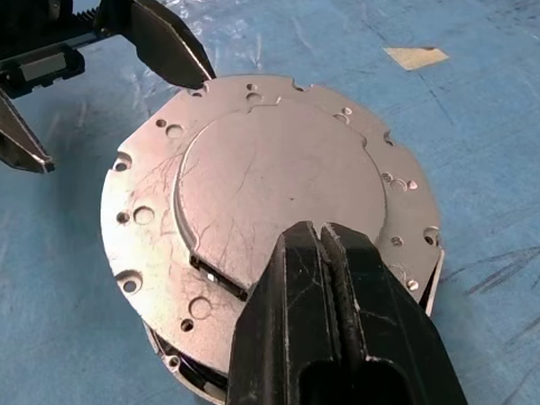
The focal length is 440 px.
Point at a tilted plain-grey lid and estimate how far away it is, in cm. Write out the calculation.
Pixel: (261, 192)
Edges: (109, 260), (419, 165)
Size in pixels = √((419 − 109)² + (260 − 165)²) = 324 px
True size ≈ 8.9 cm
Depth = focal length × true size / size in pixels = 440 × 8.9 / 324 = 12.1 cm
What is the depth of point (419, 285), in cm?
11.0
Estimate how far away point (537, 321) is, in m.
0.141
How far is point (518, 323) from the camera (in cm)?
14.1
